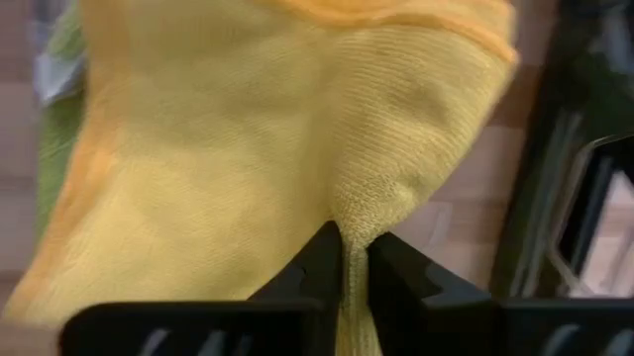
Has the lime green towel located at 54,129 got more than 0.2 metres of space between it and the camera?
no

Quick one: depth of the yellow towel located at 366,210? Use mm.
It's 93 millimetres away.

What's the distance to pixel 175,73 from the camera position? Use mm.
144 millimetres from the camera.

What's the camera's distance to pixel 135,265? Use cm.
Approximately 14.8 centimetres.

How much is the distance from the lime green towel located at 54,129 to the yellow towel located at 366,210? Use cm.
approx 14.3 centimetres

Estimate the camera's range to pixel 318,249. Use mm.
Depth: 80 millimetres.

